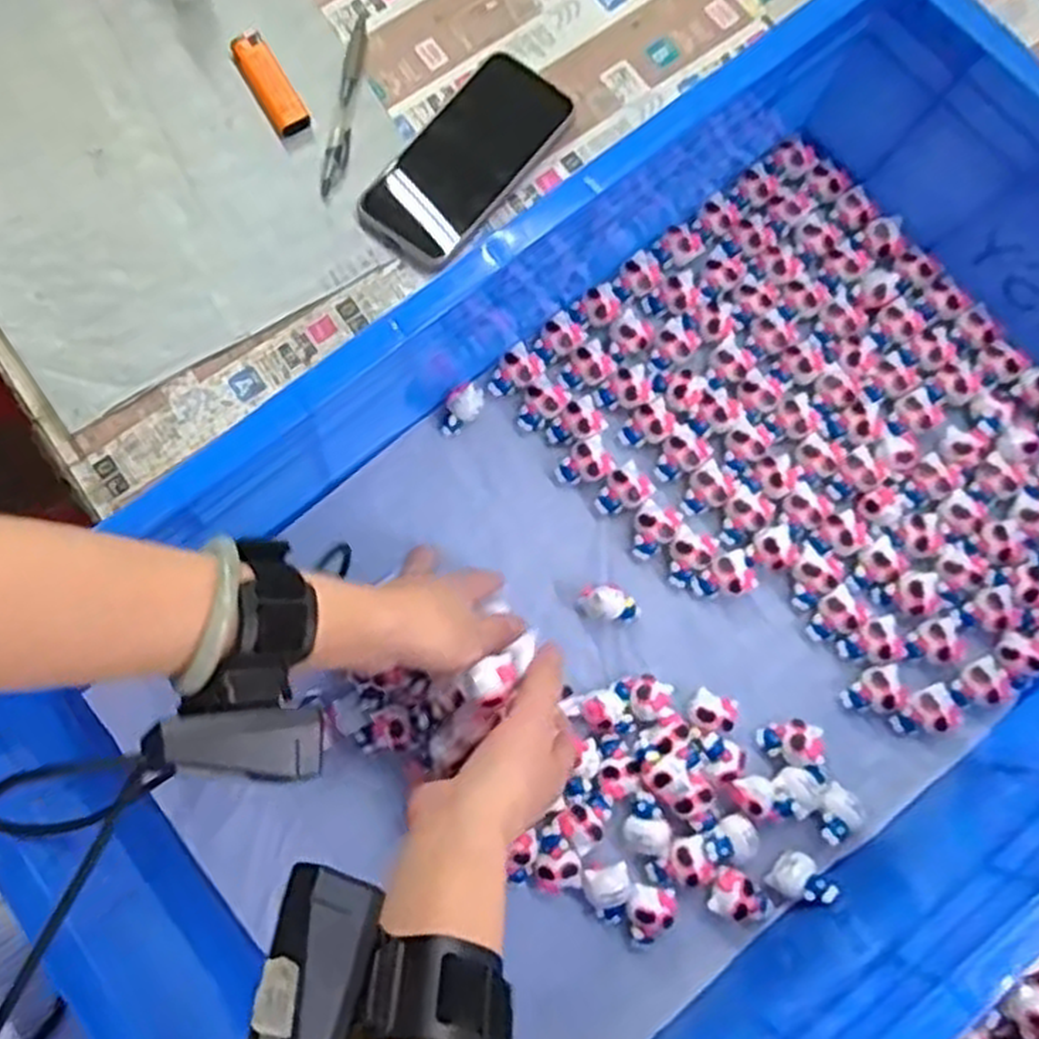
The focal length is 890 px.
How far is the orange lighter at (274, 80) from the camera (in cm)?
62.4
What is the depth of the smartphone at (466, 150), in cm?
61.8
